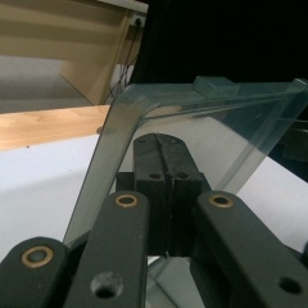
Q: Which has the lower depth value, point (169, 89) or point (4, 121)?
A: point (169, 89)
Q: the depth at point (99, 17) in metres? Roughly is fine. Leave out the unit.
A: 1.50
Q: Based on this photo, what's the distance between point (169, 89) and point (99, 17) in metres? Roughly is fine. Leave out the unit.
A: 1.60
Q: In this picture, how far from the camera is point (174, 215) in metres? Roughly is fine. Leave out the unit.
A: 0.08
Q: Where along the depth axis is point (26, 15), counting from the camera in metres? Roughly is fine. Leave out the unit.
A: 1.25
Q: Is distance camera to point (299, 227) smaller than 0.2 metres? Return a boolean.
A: false
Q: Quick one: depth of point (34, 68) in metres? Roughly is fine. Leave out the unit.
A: 2.01
